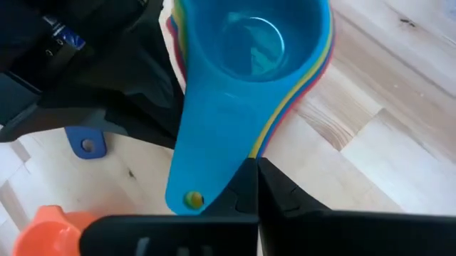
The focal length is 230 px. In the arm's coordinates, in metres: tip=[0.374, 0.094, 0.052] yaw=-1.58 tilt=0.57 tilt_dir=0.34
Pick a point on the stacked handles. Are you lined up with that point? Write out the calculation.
Stacked handles: pixel (246, 153)
Going straight down, the gripper lands at: (264, 168)
Gap right in the image ≈ -0.003 m
Gap up in the image ≈ 0.007 m
Image right, in the arm's axes = (cos(yaw), sin(yaw)) = (cos(-1.58), sin(-1.58)) = (-0.009, -1.000)
Image up, in the arm's axes = (-sin(yaw), cos(yaw)) = (1.000, -0.009)
Move = gap right × image right + gap up × image up = -0.003 × (-0.009, -1.000) + 0.007 × (1.000, -0.009) = (0.007, 0.003) m
New position = tip + move = (0.374, 0.094) + (0.007, 0.003) = (0.381, 0.097) m
Distance to move = √(0.007² + 0.003²) = 0.008 m
Lined up (within 0.02 m)? 0.008 < 0.02, so yes
